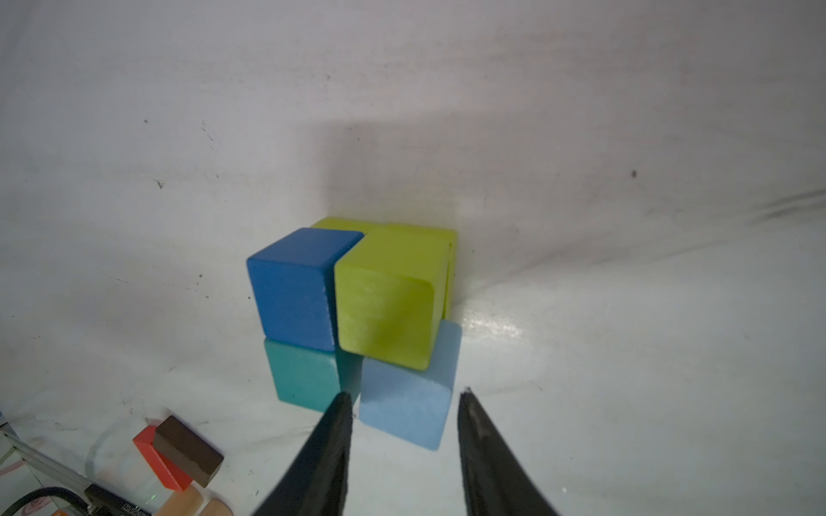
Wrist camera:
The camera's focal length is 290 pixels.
Question: Pick the item nearer the photo's left edge: the dark-brown block at pixel (x=176, y=441) or the teal cube at pixel (x=311, y=373)?
Answer: The dark-brown block

Question: Seen from the camera, in which direction would pushing the dark-brown block at pixel (x=176, y=441) sideways never bring it nearer to the teal cube at pixel (x=311, y=373): left or right?
Answer: Left

Question: Reading the image from its top edge downward, does the blue cube at pixel (x=291, y=269) come after the teal cube at pixel (x=311, y=373)?
Answer: No

